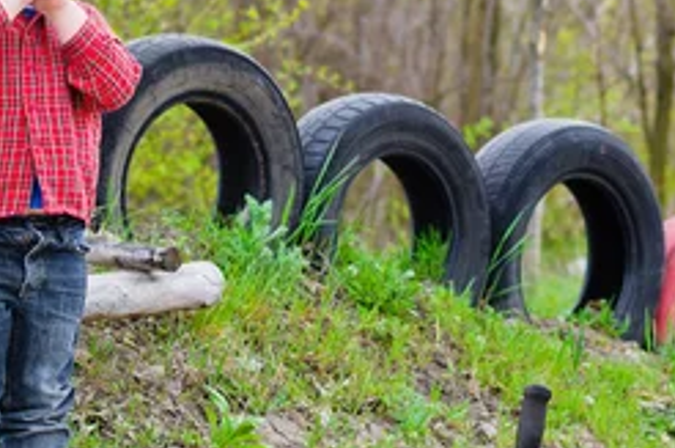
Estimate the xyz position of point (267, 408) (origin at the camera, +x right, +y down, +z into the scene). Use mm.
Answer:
(-229, 600, 6519)

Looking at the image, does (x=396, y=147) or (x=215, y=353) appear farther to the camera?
(x=396, y=147)

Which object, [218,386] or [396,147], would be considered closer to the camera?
[218,386]

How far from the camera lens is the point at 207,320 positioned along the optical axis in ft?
21.9

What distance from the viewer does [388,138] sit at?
8156mm

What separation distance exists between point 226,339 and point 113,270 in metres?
0.52

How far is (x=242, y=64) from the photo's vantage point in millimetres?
7630

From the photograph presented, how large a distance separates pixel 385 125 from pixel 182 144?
4361 millimetres

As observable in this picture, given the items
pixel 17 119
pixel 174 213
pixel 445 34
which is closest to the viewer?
pixel 17 119

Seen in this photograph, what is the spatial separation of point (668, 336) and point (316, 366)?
2.75 metres

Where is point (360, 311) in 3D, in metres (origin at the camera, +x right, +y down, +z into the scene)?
(0.09, 0.33, 7.44)

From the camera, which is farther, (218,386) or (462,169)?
(462,169)

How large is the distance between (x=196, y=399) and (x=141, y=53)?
1547 millimetres

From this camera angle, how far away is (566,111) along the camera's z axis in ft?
60.9

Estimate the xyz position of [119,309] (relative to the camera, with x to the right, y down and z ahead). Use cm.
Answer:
(-69, 27, 625)

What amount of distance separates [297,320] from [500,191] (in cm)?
185

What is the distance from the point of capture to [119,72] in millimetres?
4916

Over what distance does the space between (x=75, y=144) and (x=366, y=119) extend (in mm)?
3245

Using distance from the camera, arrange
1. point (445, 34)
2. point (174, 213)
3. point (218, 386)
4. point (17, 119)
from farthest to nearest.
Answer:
1. point (445, 34)
2. point (174, 213)
3. point (218, 386)
4. point (17, 119)

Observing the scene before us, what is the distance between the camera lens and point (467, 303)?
805 centimetres

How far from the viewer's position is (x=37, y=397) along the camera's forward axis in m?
4.91

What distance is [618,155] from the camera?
904cm

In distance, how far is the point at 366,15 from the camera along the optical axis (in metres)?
17.0
